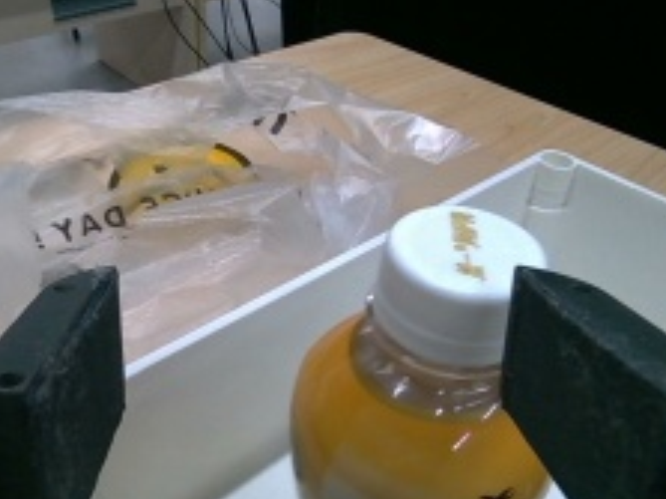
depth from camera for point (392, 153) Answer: 37.1 cm
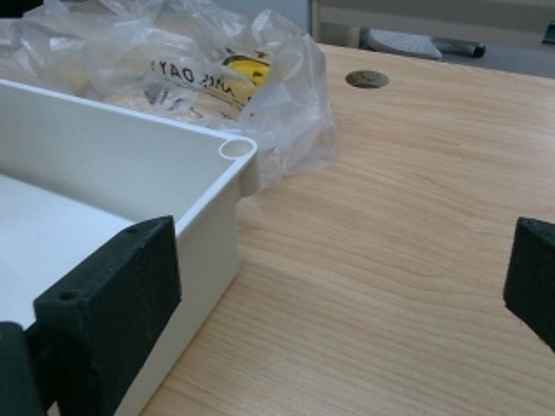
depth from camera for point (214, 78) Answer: 38.1 cm
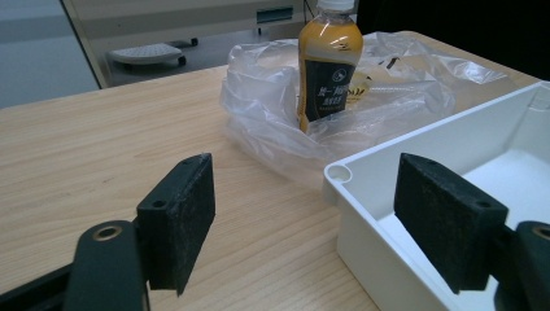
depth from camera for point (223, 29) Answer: 140.3 cm
